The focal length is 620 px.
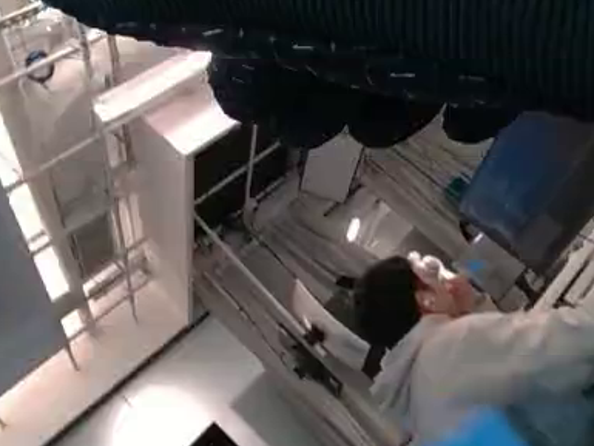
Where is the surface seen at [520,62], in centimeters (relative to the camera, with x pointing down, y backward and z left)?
(-1.6, -6.1, -2.3)

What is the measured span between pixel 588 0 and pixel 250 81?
58 mm

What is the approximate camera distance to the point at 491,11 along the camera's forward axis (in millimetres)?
60

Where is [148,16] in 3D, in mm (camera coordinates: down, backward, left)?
(-27, -80, 19)

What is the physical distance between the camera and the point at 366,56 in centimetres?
6.9

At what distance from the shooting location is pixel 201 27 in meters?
0.08

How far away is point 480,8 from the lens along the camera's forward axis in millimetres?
60

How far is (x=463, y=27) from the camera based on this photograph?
0.06 m

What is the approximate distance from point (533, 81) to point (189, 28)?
4.3 cm

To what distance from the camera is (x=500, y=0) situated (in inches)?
2.33

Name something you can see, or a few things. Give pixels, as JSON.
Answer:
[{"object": "person", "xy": [496, 354]}]

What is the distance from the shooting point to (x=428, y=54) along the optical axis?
0.07 m

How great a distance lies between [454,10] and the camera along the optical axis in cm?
6.2
